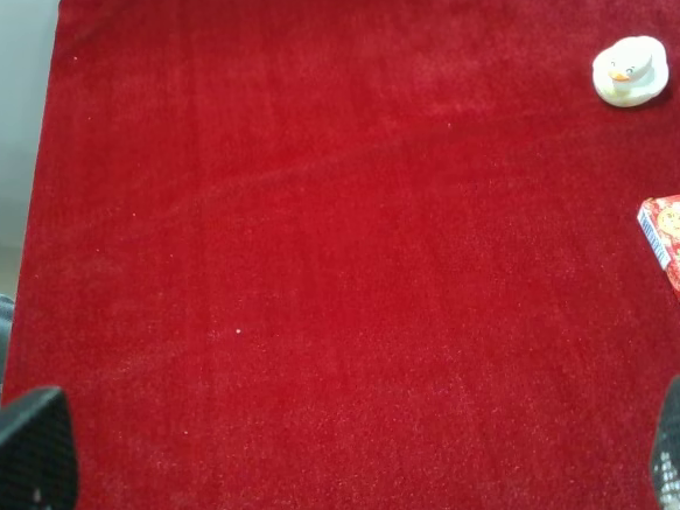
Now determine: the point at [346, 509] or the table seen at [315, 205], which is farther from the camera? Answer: table seen at [315, 205]
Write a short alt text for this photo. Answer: White toy duck and red box on red cloth
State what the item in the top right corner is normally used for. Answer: Playing with, often at bath time
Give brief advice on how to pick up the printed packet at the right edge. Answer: Grip it gently by its sides to avoid crushing it
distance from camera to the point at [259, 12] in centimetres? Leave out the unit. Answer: 55.5
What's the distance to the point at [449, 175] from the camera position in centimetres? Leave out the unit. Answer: 45.4
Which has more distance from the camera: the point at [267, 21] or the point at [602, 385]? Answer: point at [267, 21]
